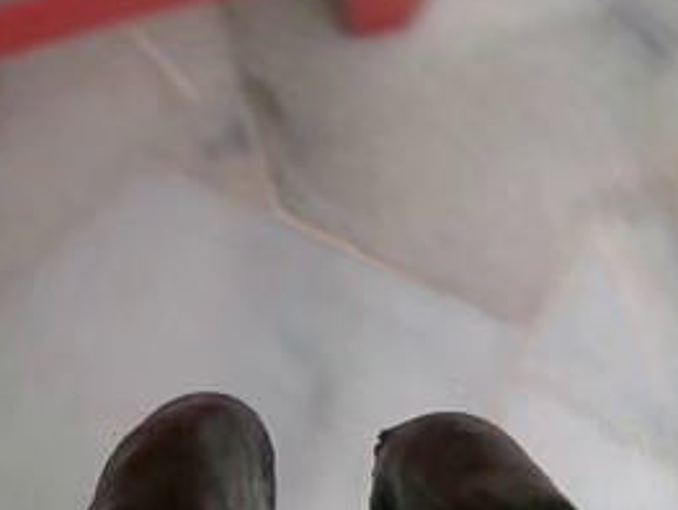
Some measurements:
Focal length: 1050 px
The camera's distance to the spot at pixel (x=246, y=367) comes out to sixty-three centimetres.
The camera is separated from the spot at pixel (x=101, y=70) by sixty-five centimetres.
The spot at pixel (x=524, y=32) is at a depth of sixty-eight centimetres.
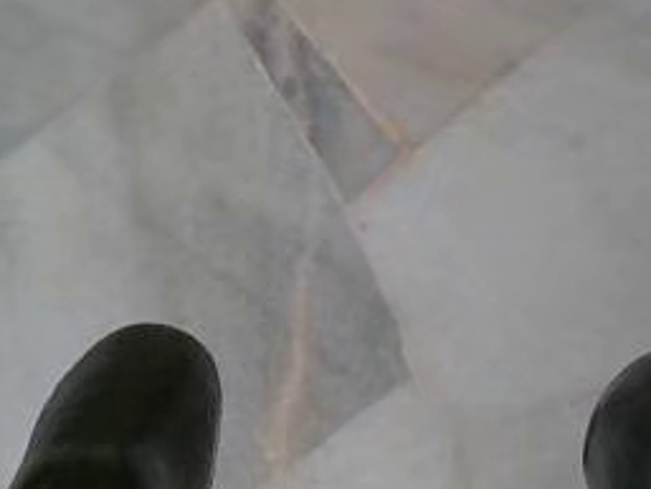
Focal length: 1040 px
The camera's distance to the spot at pixel (x=510, y=36) comes out to seventy-four centimetres.
The camera is separated from the spot at pixel (x=353, y=467) by sixty-eight centimetres.
The spot at pixel (x=29, y=209) is at a depth of seventy-eight centimetres.
